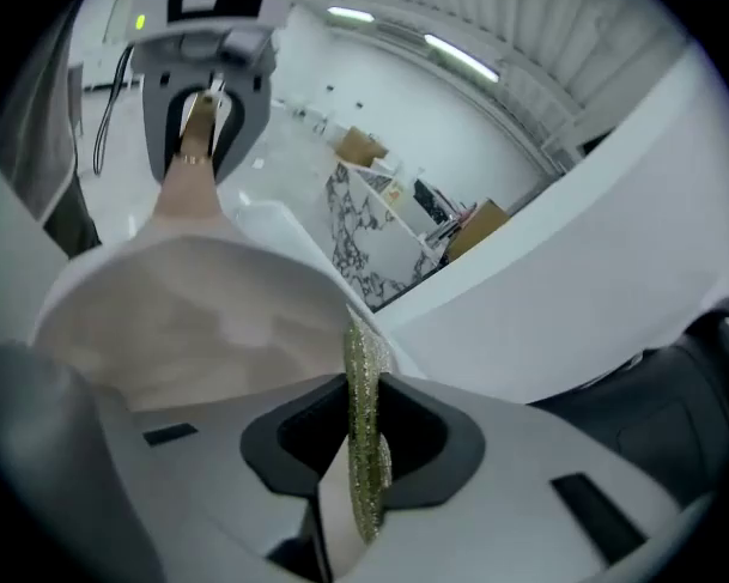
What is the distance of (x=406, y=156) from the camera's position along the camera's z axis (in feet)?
10.39

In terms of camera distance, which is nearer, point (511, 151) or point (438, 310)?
point (438, 310)

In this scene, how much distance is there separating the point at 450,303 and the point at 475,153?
3.87 metres

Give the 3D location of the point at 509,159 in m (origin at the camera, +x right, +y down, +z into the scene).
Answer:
(2.531, -2.277, 2.223)

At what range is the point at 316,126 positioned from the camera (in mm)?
3268

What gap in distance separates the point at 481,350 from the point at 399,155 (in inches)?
166.62

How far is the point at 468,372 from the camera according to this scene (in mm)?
253

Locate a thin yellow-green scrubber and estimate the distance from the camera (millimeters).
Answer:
(363, 424), 86 millimeters

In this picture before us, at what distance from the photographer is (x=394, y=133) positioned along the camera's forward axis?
10.018 ft

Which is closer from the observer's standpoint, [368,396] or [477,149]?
[368,396]

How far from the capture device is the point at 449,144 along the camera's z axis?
2657 mm

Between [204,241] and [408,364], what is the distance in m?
0.27

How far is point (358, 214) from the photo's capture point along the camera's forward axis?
567mm

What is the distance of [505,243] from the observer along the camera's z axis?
0.740ft

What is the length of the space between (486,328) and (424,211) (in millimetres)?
827

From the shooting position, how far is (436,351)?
0.875 feet

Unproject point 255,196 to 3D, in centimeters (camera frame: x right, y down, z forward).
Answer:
(-112.3, -96.9, 157.7)

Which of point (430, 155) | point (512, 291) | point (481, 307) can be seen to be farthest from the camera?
point (430, 155)
